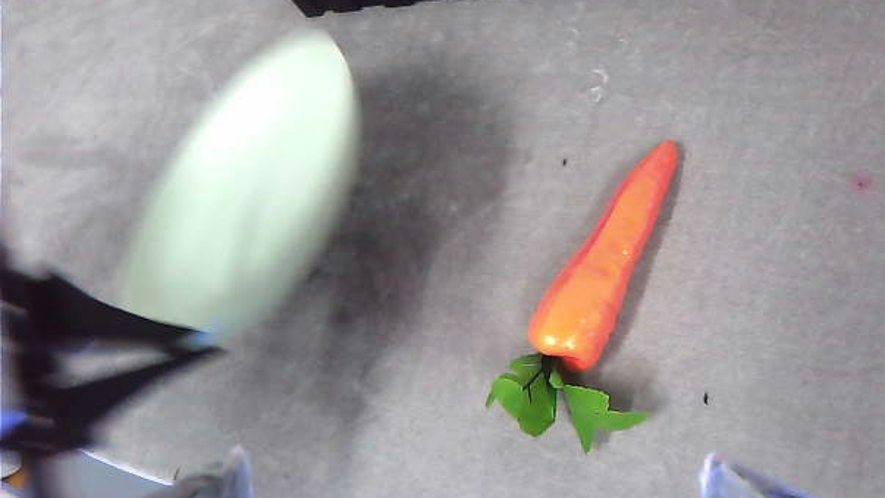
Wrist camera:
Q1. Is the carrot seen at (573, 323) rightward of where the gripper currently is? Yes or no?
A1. yes

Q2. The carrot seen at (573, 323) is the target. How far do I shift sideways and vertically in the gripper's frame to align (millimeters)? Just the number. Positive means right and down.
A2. (48, 41)

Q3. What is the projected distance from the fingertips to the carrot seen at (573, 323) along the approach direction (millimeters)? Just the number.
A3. 205

